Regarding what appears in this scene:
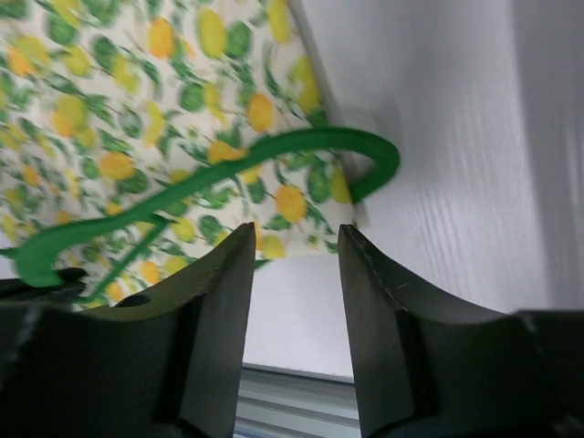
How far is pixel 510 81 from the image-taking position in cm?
15.8

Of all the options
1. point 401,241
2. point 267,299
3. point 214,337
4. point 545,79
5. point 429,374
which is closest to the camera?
point 429,374

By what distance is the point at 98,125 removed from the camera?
26.7 centimetres

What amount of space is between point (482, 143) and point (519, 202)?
0.113ft

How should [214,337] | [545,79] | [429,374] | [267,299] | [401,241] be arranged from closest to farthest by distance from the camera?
1. [429,374]
2. [214,337]
3. [545,79]
4. [401,241]
5. [267,299]

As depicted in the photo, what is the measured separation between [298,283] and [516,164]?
14.5 centimetres

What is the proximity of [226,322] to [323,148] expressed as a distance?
120 millimetres

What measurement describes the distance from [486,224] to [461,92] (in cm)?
6.8

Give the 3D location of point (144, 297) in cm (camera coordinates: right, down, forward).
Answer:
(-3.1, 1.7, 7.9)

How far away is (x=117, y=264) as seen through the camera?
1.032 ft

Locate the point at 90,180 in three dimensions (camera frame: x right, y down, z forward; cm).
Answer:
(-15.8, -3.3, 29.1)

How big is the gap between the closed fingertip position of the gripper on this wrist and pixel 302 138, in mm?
76

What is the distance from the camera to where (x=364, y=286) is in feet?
0.33

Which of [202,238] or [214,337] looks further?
[202,238]

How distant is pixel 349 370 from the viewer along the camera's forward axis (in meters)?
0.24

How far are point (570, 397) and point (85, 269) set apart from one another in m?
0.37

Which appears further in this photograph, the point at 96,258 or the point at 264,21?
the point at 96,258

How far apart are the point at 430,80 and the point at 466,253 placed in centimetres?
9.2

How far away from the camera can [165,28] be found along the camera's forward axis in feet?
0.71

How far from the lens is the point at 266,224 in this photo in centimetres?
22.6

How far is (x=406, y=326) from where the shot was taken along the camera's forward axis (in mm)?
61

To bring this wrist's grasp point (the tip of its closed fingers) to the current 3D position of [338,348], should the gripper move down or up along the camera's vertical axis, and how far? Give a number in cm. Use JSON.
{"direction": "down", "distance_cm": 7.2}

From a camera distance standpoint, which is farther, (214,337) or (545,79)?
(545,79)

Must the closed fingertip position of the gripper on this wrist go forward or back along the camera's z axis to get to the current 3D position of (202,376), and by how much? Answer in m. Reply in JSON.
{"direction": "back", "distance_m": 0.072}

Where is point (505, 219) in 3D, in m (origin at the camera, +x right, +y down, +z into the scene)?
(0.112, 0.000, 0.176)

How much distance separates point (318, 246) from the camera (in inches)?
8.49

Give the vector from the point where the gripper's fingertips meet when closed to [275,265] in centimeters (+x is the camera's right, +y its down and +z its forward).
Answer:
(-0.6, 1.5, 9.8)
